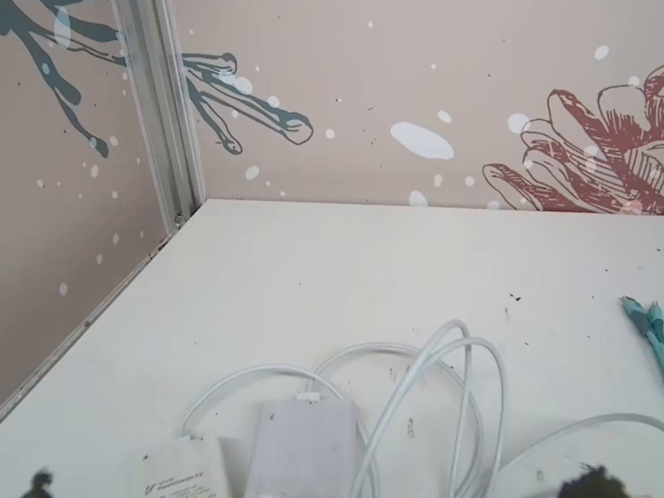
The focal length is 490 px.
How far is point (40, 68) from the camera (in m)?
0.404
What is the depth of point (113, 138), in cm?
49.3
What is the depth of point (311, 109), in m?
0.519
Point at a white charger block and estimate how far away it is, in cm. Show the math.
Location: (308, 427)
Endpoints: (252, 457), (354, 476)
Span in the image = sqrt((354 - 252)^2 + (476 - 457)^2) = 104 px
Actual span ≈ 4.8 cm
Distance from the camera = focal length * actual span / span in the image = 490 * 4.8 / 104 = 22.6 cm
